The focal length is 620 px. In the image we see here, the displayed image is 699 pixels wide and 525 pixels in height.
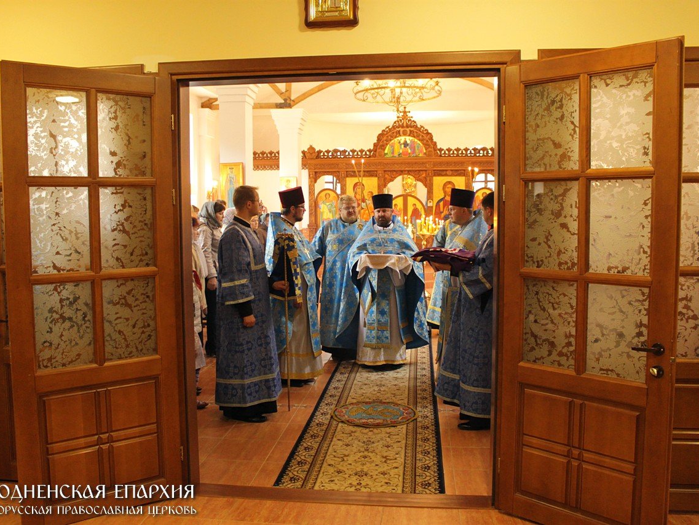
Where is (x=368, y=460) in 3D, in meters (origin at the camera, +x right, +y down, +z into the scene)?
(0.12, 1.30, 4.11)

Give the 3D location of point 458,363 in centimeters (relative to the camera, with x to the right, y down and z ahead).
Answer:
(86, 80, 497)

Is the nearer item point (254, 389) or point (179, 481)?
point (179, 481)

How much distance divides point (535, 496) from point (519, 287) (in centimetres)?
108

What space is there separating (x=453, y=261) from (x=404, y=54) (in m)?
1.61

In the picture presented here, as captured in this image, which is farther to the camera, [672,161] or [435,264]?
[435,264]

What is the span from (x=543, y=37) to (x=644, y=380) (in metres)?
1.74

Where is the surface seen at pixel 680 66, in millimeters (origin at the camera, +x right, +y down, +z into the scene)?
(1388, -822, 2636)

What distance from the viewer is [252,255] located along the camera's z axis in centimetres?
470

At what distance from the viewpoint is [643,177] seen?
9.05 ft

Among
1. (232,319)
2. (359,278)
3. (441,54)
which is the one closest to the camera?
(441,54)

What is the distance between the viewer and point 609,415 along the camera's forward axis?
9.57 ft

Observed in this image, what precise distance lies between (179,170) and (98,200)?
48cm

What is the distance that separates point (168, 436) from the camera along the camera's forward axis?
3.44 metres

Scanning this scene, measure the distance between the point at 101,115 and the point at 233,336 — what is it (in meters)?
2.01

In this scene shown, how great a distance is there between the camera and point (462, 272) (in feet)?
14.3

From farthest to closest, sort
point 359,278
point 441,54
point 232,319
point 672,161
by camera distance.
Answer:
point 359,278
point 232,319
point 441,54
point 672,161

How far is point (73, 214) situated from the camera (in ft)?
10.2

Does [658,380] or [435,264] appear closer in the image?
[658,380]

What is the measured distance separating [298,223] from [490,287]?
12041 mm

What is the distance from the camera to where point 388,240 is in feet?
21.0

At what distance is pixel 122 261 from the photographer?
10.7ft

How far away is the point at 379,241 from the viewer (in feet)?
21.0
